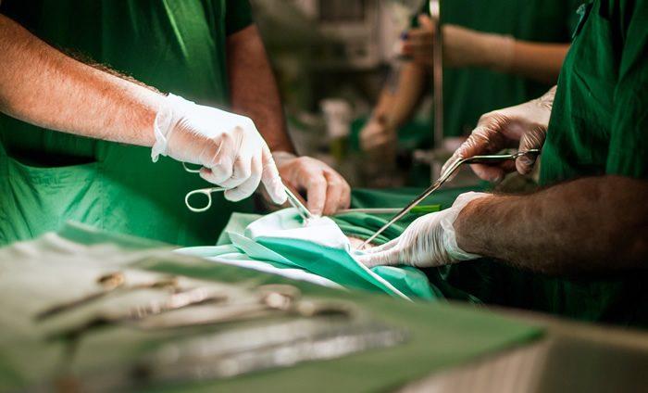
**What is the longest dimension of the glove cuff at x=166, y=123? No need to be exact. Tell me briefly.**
It comes to about 3 inches.

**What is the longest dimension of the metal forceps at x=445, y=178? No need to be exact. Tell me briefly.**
It comes to about 10 inches.

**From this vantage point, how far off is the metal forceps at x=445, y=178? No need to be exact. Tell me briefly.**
I'd estimate 48 inches.

